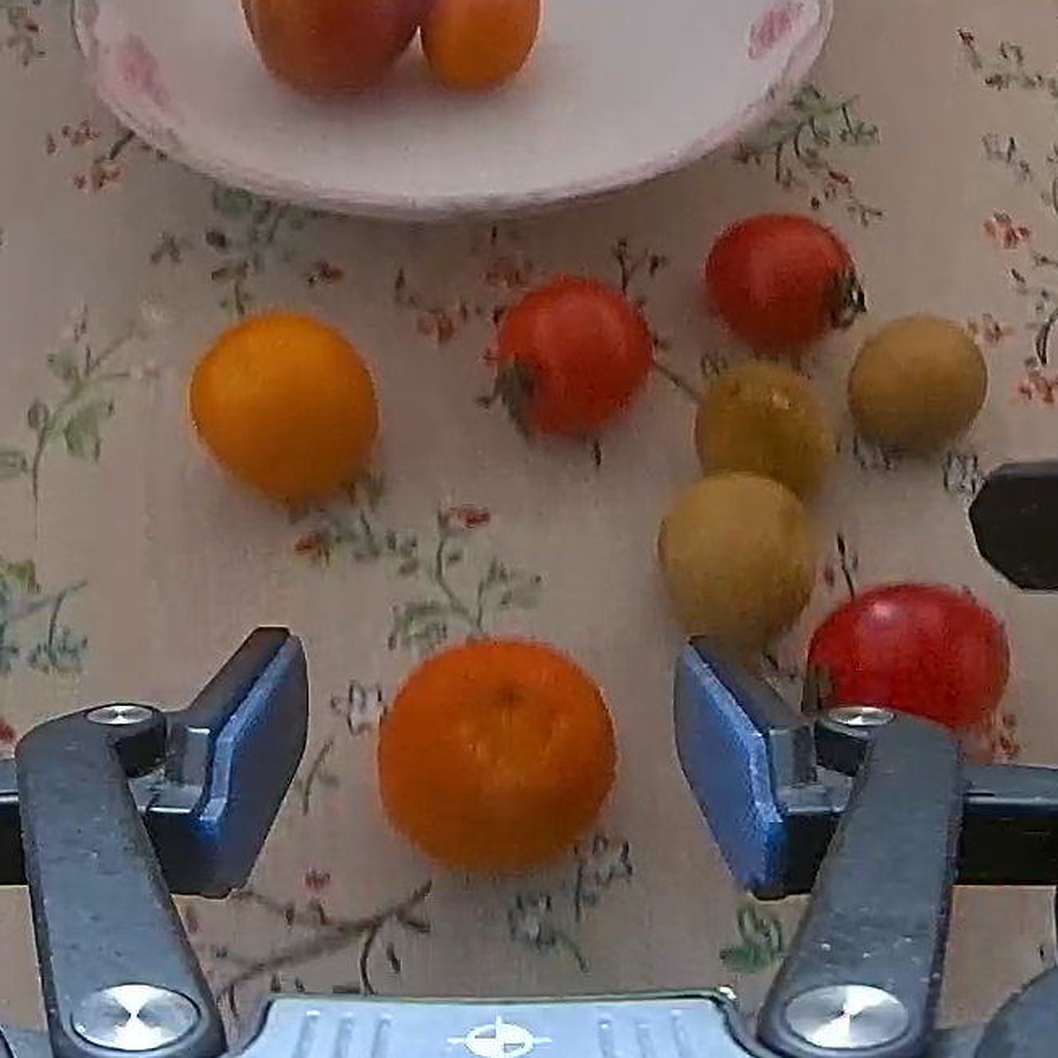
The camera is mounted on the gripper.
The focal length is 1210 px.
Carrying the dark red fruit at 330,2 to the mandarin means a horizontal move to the right in the frame.
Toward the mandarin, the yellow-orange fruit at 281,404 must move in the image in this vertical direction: down.
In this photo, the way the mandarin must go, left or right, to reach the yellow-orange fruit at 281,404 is left.
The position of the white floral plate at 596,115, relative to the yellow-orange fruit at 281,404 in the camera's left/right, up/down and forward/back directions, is 60 mm right, 66 mm up and 73 mm forward.
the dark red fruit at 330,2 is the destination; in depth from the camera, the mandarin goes farther
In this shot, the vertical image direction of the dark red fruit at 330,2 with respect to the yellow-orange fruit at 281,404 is up.
